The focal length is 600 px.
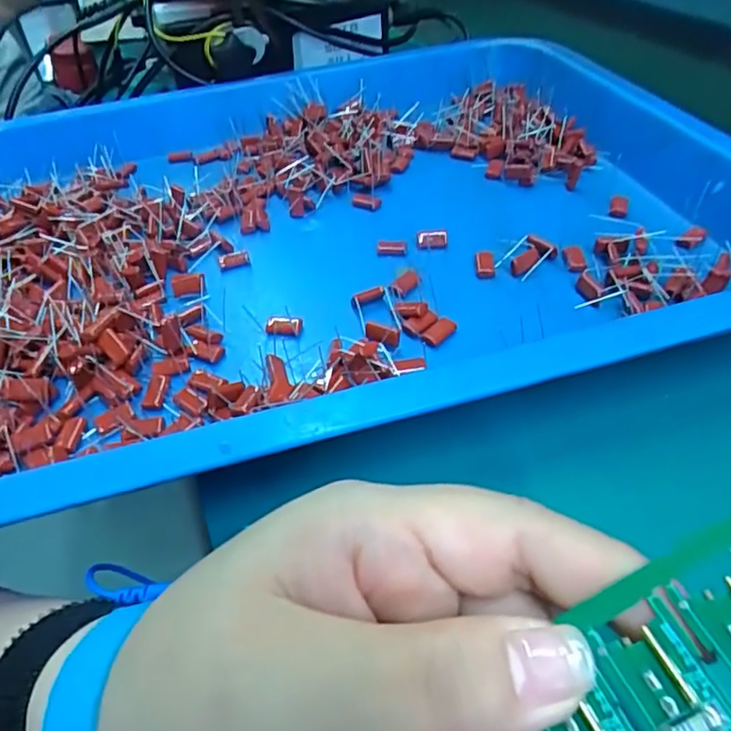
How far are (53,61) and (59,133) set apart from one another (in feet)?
1.586

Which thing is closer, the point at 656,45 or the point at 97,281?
the point at 97,281

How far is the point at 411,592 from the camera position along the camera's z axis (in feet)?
0.392

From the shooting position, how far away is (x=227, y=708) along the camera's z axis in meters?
0.105

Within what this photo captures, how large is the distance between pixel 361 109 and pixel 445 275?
0.198 m

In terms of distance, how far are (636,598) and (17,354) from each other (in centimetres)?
24.8

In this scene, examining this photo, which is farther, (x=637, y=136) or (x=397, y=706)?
(x=637, y=136)

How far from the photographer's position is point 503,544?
4.69 inches

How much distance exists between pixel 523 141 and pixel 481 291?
145 mm

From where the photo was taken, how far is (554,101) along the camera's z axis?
0.399m

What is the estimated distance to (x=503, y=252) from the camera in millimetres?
298

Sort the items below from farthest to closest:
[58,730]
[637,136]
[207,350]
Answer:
1. [637,136]
2. [207,350]
3. [58,730]

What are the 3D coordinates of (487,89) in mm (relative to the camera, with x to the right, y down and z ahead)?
(88, -199, 433)

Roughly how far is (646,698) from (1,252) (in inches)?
13.58

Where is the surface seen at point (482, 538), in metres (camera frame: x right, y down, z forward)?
(0.023, 0.034, 0.119)

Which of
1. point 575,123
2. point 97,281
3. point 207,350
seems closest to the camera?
point 207,350

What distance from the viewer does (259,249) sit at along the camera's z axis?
1.055 ft

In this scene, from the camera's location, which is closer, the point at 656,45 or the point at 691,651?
the point at 691,651

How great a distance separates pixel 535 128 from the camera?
1.243 feet

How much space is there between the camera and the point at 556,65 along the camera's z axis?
0.406 m

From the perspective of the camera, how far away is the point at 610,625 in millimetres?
113

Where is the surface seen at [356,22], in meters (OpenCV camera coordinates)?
(-0.007, -0.268, 0.470)
